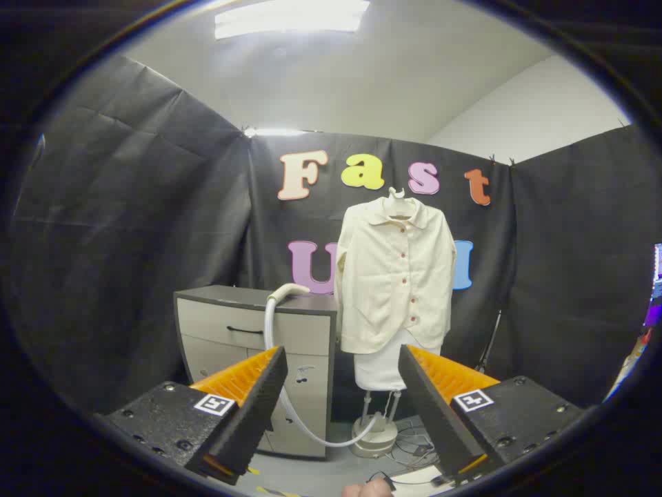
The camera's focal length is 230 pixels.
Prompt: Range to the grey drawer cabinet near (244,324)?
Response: 55.5 cm

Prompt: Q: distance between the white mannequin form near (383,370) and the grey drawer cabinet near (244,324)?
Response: 48.9 cm

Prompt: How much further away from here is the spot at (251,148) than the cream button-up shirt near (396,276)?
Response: 37.7 cm

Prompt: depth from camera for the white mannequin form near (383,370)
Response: 65.0 cm

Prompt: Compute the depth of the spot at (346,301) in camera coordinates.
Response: 71.0 cm

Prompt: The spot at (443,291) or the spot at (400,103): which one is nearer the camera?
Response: the spot at (443,291)

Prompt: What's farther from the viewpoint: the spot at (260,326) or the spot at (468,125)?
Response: the spot at (468,125)

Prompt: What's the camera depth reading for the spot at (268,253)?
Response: 110.6 cm

